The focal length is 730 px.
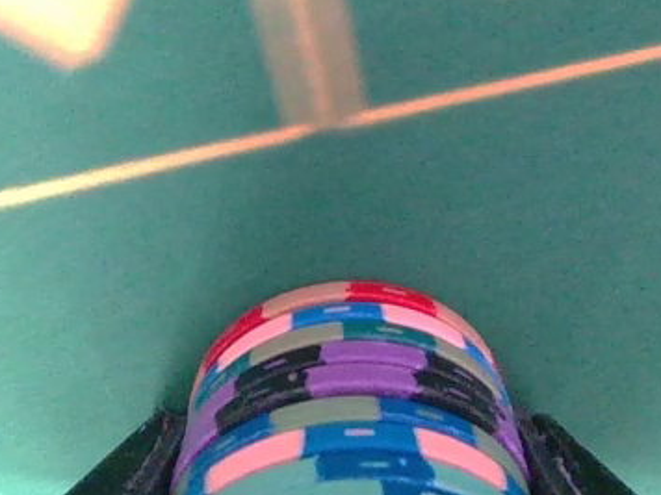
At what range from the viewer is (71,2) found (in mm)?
71

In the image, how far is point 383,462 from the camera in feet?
0.20

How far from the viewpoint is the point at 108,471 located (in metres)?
0.08

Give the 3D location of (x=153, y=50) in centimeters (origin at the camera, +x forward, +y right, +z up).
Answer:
(7.3, -1.8, 2.0)

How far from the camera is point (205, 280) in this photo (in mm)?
86

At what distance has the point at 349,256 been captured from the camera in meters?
0.09

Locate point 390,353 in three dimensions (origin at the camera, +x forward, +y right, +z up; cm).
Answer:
(7.5, 0.6, -1.1)

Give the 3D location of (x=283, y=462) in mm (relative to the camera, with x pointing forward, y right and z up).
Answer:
(64, -4, -18)

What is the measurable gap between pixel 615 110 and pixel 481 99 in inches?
0.58

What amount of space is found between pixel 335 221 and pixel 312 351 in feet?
0.05

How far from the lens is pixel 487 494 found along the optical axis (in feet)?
0.21

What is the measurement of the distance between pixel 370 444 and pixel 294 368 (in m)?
0.01

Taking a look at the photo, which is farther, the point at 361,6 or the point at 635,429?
the point at 635,429

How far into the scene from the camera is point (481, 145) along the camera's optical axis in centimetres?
7.8

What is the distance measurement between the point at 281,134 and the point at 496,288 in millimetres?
31

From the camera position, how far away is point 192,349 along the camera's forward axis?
9.0 cm

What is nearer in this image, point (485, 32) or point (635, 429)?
point (485, 32)

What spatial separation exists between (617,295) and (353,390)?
0.04 metres

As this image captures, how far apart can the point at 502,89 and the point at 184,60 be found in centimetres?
3.3

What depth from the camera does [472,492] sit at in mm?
63
